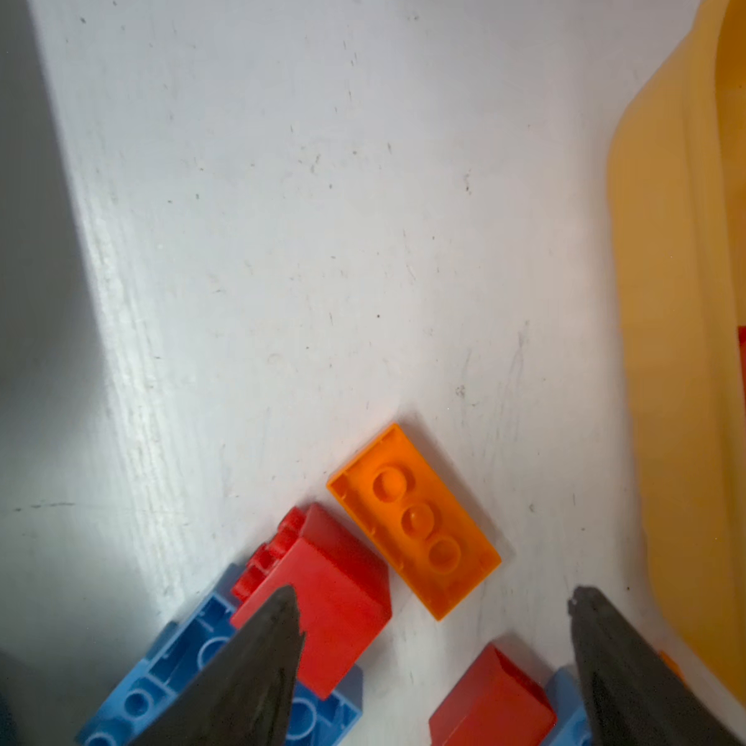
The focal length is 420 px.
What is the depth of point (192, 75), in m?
0.15
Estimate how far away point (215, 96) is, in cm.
14.9
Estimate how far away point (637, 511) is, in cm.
17.9
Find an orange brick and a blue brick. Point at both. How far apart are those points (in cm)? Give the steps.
Orange brick: at (388, 488), depth ≈ 15.4 cm
Blue brick: at (562, 682), depth ≈ 17.2 cm
Offset in the image plane ≈ 10.5 cm
Depth offset = 17.2 - 15.4 = 1.8 cm
Straight-line distance = sqrt(offset in the image plane^2 + depth offset^2) = sqrt(10.5^2 + 1.8^2) = 10.7 cm
